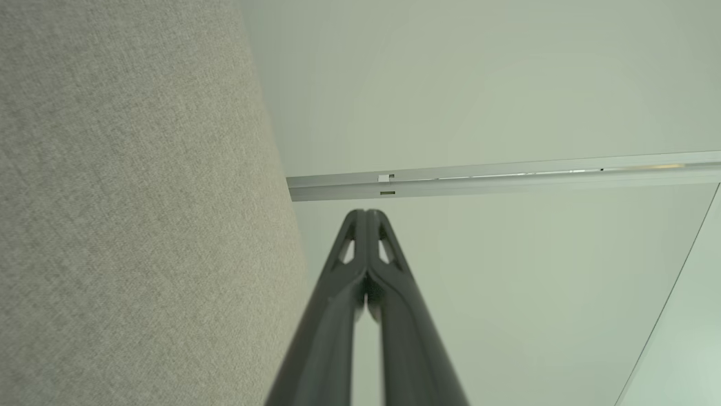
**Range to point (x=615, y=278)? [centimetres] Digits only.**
84.8

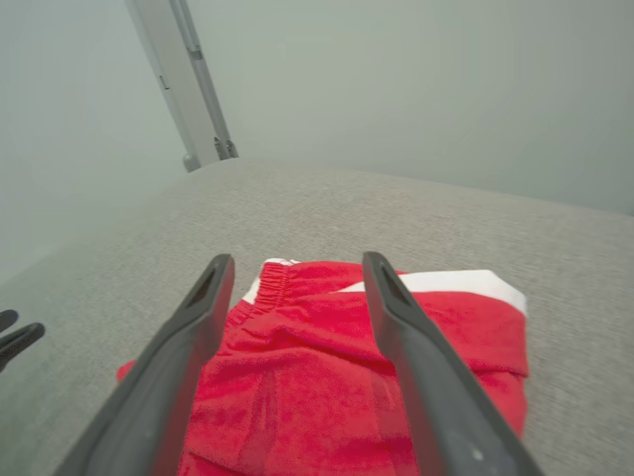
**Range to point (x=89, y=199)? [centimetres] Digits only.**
74.2

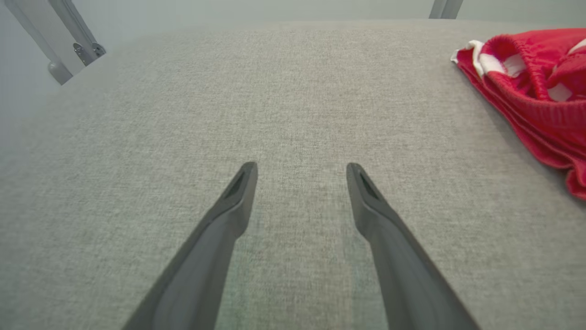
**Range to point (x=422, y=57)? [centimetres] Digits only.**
20.6

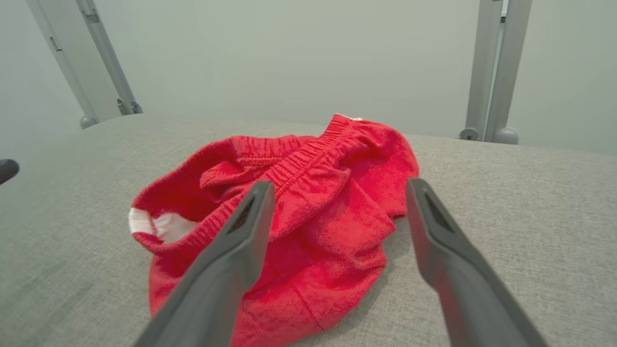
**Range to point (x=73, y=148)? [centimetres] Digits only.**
48.2

